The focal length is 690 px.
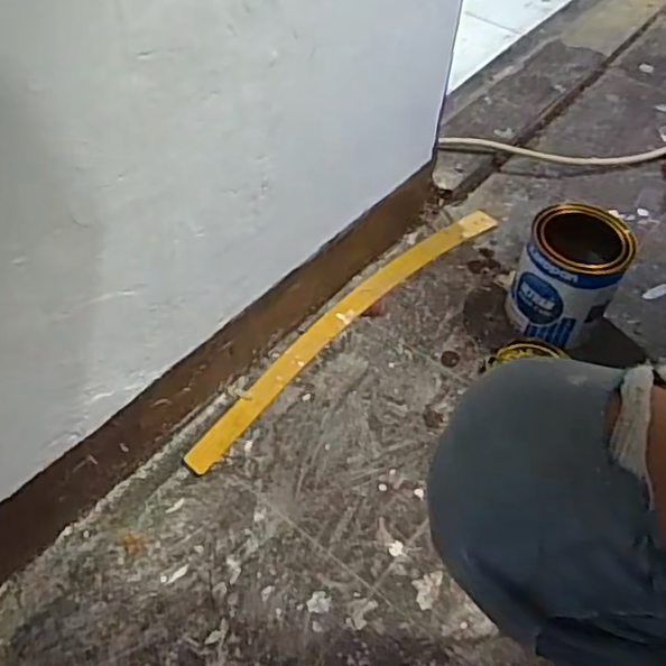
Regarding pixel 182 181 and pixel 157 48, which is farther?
pixel 182 181

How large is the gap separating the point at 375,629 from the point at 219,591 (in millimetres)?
138

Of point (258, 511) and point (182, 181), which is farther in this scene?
point (258, 511)

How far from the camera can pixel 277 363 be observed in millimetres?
761

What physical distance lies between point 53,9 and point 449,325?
553 millimetres

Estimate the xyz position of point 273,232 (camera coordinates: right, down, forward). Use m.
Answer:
(-0.056, -0.094, 0.647)

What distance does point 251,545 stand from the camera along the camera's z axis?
0.631 meters

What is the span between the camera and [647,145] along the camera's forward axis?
3.476 feet

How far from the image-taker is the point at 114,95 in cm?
43.0

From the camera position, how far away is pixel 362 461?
692 mm

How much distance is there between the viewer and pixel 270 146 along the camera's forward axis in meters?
0.577

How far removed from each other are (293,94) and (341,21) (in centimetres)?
7.3

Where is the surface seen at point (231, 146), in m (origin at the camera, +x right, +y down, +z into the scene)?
(-0.079, -0.146, 0.540)

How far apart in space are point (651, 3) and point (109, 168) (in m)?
1.288

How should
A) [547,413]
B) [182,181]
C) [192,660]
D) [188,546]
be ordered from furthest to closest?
[188,546], [192,660], [182,181], [547,413]

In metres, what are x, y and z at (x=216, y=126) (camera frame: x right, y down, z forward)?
(-0.086, -0.154, 0.515)

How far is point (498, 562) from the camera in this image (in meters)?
0.309

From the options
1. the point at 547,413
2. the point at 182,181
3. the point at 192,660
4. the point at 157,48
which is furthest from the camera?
the point at 192,660

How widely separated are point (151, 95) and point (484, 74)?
2.813 ft

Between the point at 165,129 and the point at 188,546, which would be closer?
the point at 165,129

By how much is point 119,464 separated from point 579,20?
1136 mm

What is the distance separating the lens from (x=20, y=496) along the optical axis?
22.07 inches

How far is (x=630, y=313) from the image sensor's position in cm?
84.1
